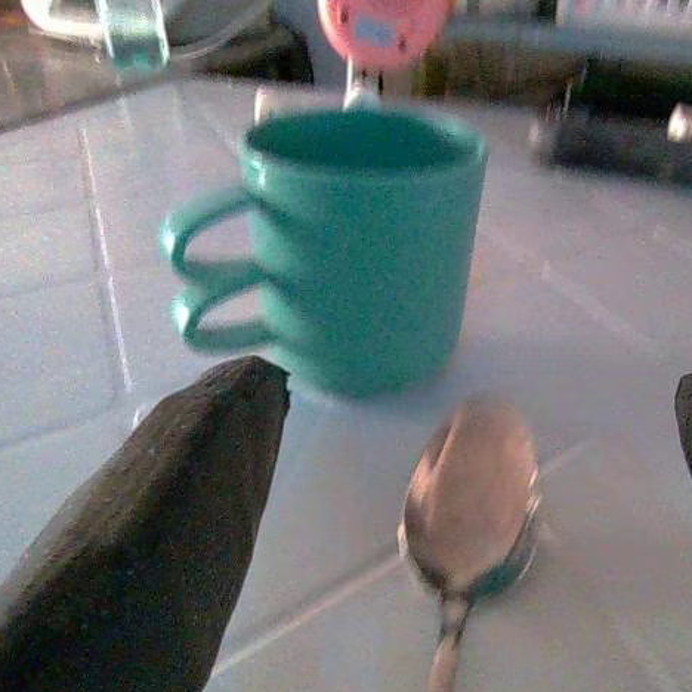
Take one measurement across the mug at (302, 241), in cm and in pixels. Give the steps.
True span ≈ 9.6 cm
Edges: (165, 220), (469, 267)
Apparent span = √((469 − 165)² + (267 − 220)²) = 308 px
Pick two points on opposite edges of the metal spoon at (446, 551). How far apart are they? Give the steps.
True span ≈ 3.8 cm
Edges: (401, 547), (529, 559)
Apparent span = √((529 − 401)² + (559 − 547)²) = 129 px
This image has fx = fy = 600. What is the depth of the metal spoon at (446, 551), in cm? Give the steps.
Depth = focal length × true span ÷ apparent span = 600 × 3.8 ÷ 129 = 17.7 cm
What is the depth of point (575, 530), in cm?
18.5
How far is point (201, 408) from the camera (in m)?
0.08
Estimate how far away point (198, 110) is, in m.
0.56
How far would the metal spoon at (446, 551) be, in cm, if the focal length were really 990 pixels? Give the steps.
Depth = focal length × true span ÷ apparent span = 990 × 3.8 ÷ 129 = 29.2 cm
